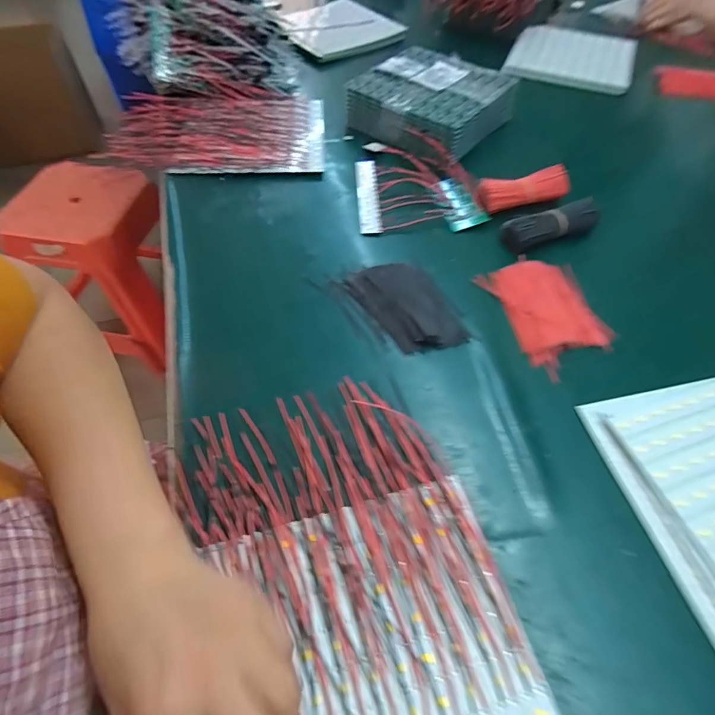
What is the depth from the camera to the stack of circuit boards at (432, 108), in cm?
65.5
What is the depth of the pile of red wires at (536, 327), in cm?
45.2
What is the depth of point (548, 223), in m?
0.499
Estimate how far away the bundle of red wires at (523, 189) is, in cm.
54.7
